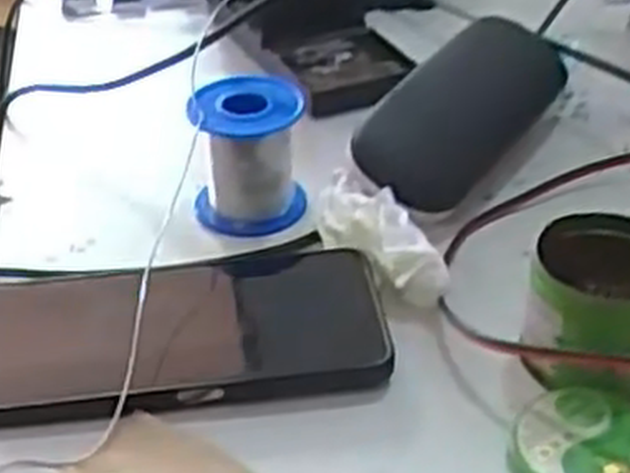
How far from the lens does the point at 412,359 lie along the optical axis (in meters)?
0.434

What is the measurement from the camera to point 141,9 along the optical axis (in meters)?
0.723

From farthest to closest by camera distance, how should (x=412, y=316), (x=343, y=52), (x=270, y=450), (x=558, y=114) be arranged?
(x=343, y=52) > (x=558, y=114) > (x=412, y=316) > (x=270, y=450)

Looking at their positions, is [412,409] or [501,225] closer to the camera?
[412,409]

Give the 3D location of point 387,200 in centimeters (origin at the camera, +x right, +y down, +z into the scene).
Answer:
(3.1, -1.5, 47.4)

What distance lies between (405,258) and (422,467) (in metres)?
0.094

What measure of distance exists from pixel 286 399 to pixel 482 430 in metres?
0.074

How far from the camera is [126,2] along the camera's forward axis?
0.722 m

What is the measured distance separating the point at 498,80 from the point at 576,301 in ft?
0.596

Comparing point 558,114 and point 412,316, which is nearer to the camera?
point 412,316

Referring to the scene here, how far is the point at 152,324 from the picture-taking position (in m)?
0.448

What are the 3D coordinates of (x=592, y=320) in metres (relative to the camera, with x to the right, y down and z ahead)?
(0.099, 0.030, 0.393)

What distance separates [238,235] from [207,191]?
25 millimetres

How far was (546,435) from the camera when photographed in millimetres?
388

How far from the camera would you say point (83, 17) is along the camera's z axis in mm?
719

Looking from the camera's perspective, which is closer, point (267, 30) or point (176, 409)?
point (176, 409)

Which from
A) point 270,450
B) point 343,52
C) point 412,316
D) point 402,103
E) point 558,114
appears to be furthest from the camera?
point 343,52

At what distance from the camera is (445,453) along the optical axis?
0.393 m

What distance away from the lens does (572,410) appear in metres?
0.395

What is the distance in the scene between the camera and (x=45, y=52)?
2.411ft

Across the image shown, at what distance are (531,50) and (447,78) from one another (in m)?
0.052

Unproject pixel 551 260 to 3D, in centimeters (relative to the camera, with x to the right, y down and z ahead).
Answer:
(8.9, 0.9, 41.4)

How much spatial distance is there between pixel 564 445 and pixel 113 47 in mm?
451
